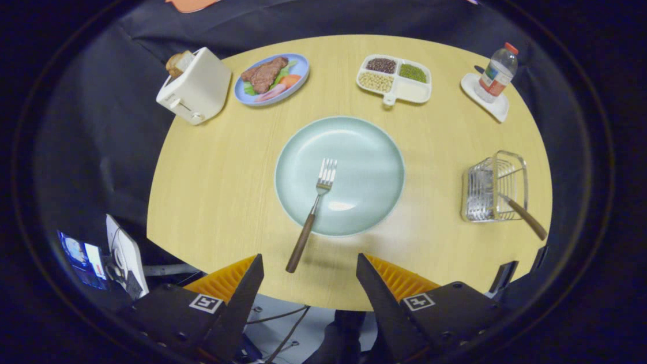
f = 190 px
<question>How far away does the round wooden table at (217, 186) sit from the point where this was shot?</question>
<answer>34.3 cm</answer>
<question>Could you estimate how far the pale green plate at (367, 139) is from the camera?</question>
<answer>30.2 cm</answer>
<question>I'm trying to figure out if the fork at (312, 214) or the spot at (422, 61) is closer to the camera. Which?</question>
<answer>the fork at (312, 214)</answer>
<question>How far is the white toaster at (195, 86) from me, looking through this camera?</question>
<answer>27.9 cm</answer>
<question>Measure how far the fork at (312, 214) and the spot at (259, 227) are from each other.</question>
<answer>10.8 cm</answer>
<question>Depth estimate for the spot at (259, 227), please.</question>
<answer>30.1 cm</answer>
